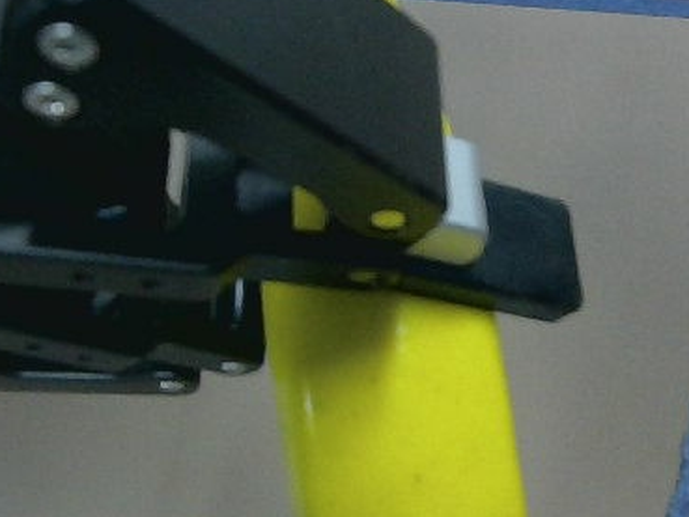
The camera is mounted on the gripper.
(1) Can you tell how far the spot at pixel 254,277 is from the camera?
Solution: 6.0 inches
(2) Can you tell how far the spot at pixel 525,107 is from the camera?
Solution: 16.5 inches
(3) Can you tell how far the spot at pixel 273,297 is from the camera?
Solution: 6.9 inches
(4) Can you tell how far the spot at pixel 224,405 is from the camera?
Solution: 17.8 inches
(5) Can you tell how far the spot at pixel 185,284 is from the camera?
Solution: 5.7 inches
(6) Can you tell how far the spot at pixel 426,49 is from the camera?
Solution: 5.7 inches
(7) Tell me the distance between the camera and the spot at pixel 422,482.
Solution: 6.4 inches
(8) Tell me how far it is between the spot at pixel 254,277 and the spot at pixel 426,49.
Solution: 1.9 inches
